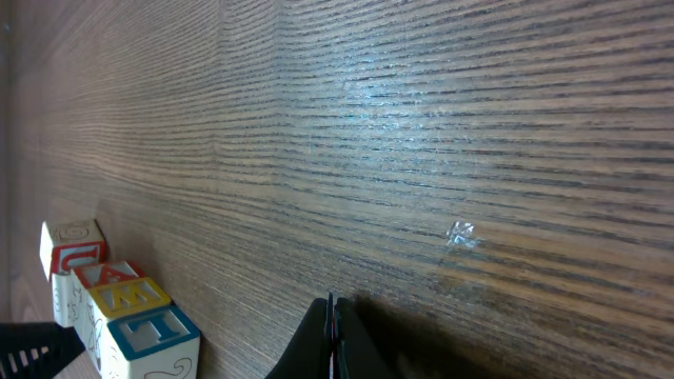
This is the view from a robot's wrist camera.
Of the point at (277, 55) and the point at (452, 38), which one is farther from the camera?
A. the point at (277, 55)
B. the point at (452, 38)
A
How far does the camera sit from the point at (352, 298)?
A. 9.7 centimetres
B. 37.8 centimetres
C. 19.1 centimetres
D. 4.9 centimetres
A
Relative to the camera, is the point at (140, 57) farther off than the point at (83, 238)?
A. Yes
B. No
B
Which one is deeper in the image, the point at (252, 346) or the point at (342, 181)?
A. the point at (342, 181)
B. the point at (252, 346)
B
